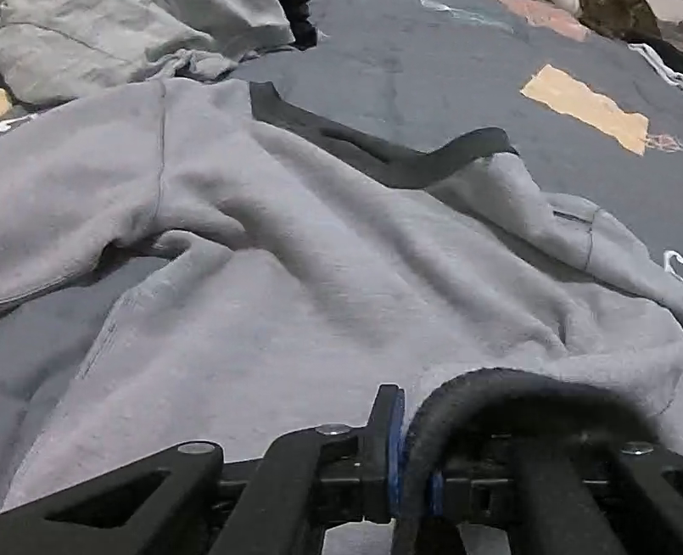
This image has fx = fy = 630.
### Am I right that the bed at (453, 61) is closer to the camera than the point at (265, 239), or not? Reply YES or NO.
NO

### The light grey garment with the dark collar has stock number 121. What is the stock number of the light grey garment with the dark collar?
Its stock number is 121.

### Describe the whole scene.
A robot gripper with black jaws is holding a dark, folded piece of fabric at the bottom of the view. A light grey garment with a dark collar is spread out over a darker grey fabric surface with printed patches. More crumpled grey cloth lies at the upper left.

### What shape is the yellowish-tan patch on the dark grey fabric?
It is roughly rectangular.

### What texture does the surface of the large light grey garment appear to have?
It looks soft and fuzzy, like fleece.

